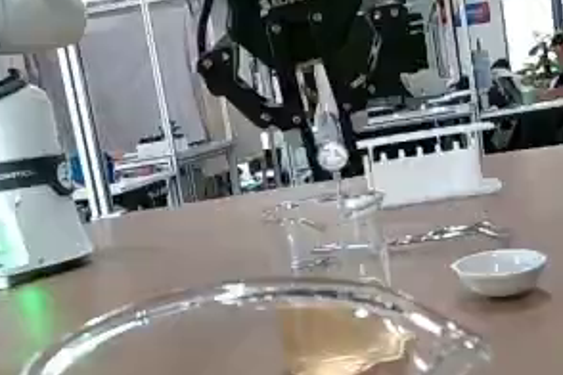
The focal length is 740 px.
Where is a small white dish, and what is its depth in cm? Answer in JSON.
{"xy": [504, 272], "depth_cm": 53.9}
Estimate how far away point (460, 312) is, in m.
0.52
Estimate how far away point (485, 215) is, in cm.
89.0
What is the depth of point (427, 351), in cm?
11.3
